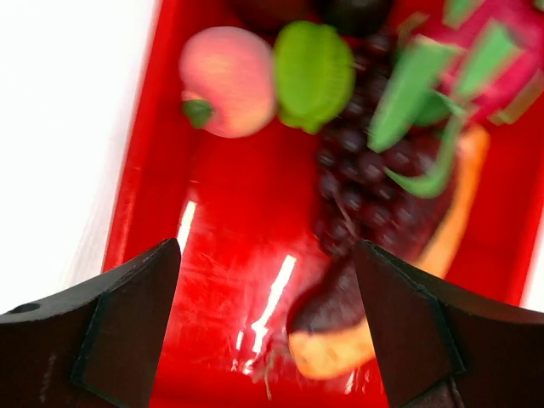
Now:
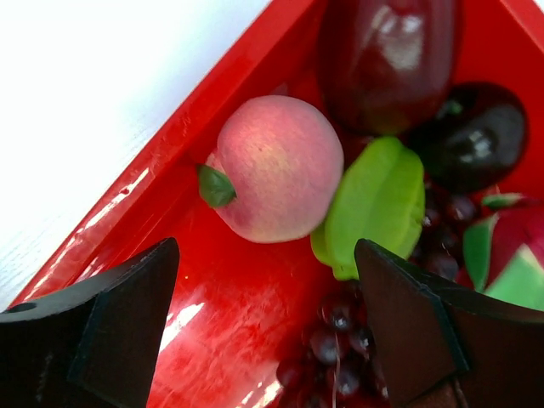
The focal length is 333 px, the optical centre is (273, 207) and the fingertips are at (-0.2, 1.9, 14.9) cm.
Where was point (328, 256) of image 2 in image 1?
[292, 117]
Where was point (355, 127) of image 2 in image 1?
[271, 27]
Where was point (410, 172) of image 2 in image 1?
[317, 36]
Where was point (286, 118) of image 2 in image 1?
[223, 43]
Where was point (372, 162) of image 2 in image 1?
[291, 42]
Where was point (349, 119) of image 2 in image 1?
[265, 24]
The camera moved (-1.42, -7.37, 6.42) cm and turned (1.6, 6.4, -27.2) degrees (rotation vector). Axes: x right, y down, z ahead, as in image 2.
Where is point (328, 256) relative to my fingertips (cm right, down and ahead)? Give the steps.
In image 1: (292, 117)
Lens distortion: small
Corrected for the turn = (292, 117) rotated by (-1.6, -6.4, 27.2) degrees = (293, 137)
Disparity in y = 137 - 256 = -119 px
Pixels from centre = 137 - 207 = -70 px
Depth = (focal length * move down - pixels from centre * move ahead) / disparity = (333 * (-7.37) - (-70) * 6.42) / (-119) = (-2454.21 - (-449.4)) / (-119) = -2004.81 / (-119) = 16.8 cm
Right of the camera = (x - centre x) * depth / focal length = (328 - 273) * 16.8 / 333 = 2.8 cm
Down from the camera = (y - centre y) * depth / focal length = (256 - 207) * 16.8 / 333 = 2.5 cm
From the fingertips = (right, down, depth) - fingertips = (2.8, 2.5, 16.8) - (-0.2, 1.9, 14.9) = (3.0, 0.6, 1.9) cm
Would closing now pinch that exact spot? maybe
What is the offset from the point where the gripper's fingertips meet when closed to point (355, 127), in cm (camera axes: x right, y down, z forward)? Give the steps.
In image 1: (271, 27)
Lens distortion: small
Corrected for the turn = (271, 27) rotated by (-1.6, -6.4, 27.2) degrees = (314, 50)
Disparity in y = 50 - 127 = -77 px
Pixels from centre = 50 - 207 = -157 px
Depth = (focal length * move down - pixels from centre * move ahead) / disparity = (333 * (-7.37) - (-157) * 6.42) / (-77) = (-2454.21 - (-1007.94)) / (-77) = -1446.27 / (-77) = 18.8 cm
Right of the camera = (x - centre x) * depth / focal length = (355 - 273) * 18.8 / 333 = 4.6 cm
Down from the camera = (y - centre y) * depth / focal length = (127 - 207) * 18.8 / 333 = -4.5 cm
From the fingertips = (right, down, depth) - fingertips = (4.6, -4.5, 18.8) - (-0.2, 1.9, 14.9) = (4.8, -6.4, 3.9) cm
Would closing now pinch that exact spot? no
